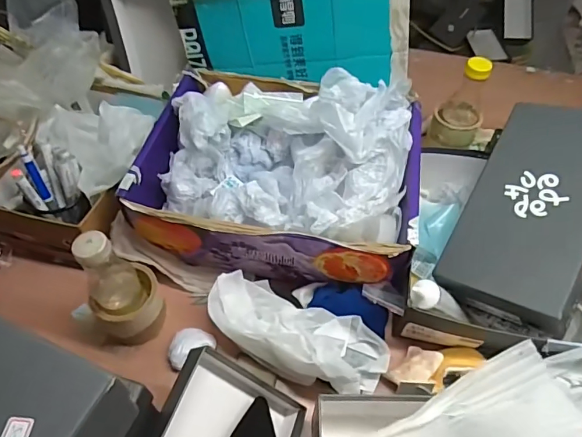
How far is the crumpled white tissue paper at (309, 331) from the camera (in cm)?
59.5
